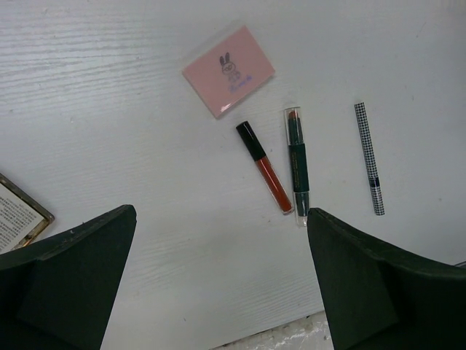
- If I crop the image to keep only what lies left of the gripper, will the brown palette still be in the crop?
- yes
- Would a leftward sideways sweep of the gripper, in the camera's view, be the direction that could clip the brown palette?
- yes
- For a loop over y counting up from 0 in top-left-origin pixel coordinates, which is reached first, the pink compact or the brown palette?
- the pink compact
